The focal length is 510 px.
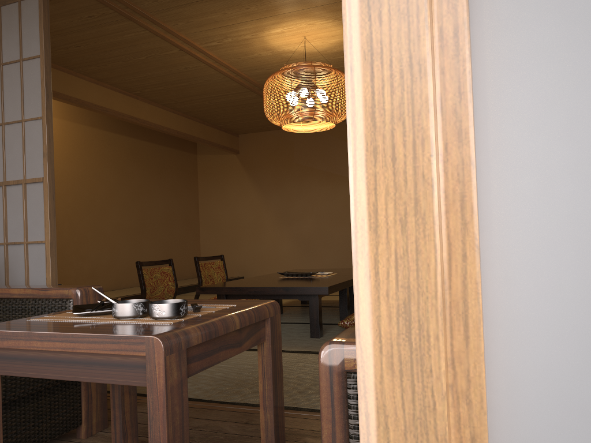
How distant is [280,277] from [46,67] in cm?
245

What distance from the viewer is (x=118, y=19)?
13.5 feet

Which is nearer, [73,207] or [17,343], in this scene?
[17,343]

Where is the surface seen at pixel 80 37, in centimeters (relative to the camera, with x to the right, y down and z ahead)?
(-186, -169, 444)

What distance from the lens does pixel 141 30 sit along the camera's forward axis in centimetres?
436

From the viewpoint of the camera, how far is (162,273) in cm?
445

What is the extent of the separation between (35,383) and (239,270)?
712 centimetres

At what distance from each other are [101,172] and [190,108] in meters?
1.44

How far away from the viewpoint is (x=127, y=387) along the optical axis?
156 cm

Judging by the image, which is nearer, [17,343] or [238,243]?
[17,343]

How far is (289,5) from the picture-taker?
13.1 ft

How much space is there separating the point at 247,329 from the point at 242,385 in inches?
48.1

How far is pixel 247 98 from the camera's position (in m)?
6.52

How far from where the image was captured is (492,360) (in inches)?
143

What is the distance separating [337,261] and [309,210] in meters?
0.93

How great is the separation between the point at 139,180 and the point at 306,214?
8.54ft

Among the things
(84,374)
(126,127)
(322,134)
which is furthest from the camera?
(322,134)

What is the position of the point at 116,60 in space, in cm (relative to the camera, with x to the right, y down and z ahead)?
(-176, -168, 502)

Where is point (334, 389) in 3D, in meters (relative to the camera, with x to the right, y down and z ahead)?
(0.05, 0.21, 0.67)

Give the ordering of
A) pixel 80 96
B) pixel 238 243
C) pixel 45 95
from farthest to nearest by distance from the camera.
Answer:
pixel 238 243
pixel 80 96
pixel 45 95

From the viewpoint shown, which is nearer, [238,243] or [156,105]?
[156,105]

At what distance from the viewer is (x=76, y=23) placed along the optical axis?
164 inches

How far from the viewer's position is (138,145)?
7507mm
